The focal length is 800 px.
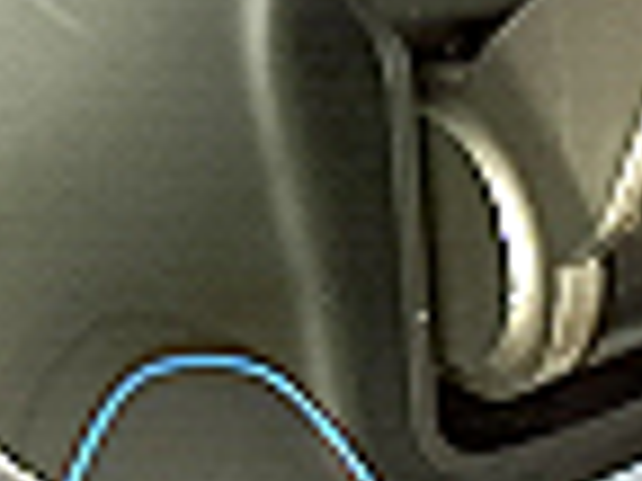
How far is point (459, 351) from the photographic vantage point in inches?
11.62

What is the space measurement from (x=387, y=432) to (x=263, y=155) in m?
0.123

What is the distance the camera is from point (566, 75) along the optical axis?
9.64 inches

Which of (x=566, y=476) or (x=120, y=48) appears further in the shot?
(x=566, y=476)

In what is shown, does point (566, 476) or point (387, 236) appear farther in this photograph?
point (566, 476)

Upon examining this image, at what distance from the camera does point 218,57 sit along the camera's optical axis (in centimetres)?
29.1

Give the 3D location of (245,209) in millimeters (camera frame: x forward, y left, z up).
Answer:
(301, 28, 12)

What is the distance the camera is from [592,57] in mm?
238

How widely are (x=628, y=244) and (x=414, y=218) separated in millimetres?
73

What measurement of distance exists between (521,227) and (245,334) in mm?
113

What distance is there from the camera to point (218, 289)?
30.0 cm

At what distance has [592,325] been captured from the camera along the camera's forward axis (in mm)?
268

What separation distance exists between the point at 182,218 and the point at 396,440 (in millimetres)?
127

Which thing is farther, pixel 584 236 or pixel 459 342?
pixel 459 342

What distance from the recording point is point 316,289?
31.2cm

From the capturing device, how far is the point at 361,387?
31.9 cm

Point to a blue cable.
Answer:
(227,360)

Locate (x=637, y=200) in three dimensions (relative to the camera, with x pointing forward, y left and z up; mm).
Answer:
(243, -96, 12)
